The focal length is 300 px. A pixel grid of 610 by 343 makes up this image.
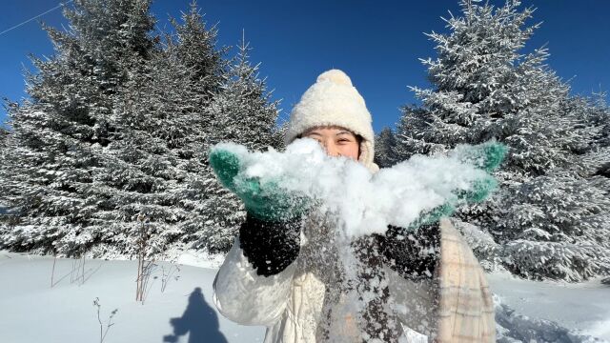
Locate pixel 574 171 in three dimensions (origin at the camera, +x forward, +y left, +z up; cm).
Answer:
(708, -644, -1)

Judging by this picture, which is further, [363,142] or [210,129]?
[210,129]

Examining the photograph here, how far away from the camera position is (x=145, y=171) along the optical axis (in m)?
8.57

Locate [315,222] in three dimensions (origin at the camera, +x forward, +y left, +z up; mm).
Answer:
(735, -25, -127)

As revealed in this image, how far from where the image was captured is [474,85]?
7.43 meters

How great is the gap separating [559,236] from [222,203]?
313 inches

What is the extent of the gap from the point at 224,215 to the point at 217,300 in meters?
7.51

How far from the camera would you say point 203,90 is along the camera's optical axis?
11031mm

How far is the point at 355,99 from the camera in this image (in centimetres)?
160

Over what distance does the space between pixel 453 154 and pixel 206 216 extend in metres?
8.22

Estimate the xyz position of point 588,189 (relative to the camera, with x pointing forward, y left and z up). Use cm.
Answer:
(628, -601, -37)

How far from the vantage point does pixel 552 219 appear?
6.57 metres

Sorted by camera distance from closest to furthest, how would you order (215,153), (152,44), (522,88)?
1. (215,153)
2. (522,88)
3. (152,44)

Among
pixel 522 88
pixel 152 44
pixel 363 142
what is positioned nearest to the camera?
pixel 363 142

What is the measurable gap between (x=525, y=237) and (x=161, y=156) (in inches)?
368

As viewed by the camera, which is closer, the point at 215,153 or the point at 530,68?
the point at 215,153

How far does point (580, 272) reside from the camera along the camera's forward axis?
6.57 metres

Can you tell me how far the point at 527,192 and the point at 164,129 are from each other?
9460 millimetres

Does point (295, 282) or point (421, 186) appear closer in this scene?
point (421, 186)

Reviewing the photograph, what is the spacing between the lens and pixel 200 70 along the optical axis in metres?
11.8

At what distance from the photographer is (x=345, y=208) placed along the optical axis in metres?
0.62

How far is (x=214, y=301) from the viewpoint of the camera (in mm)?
913

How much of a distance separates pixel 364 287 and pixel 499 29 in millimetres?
9076
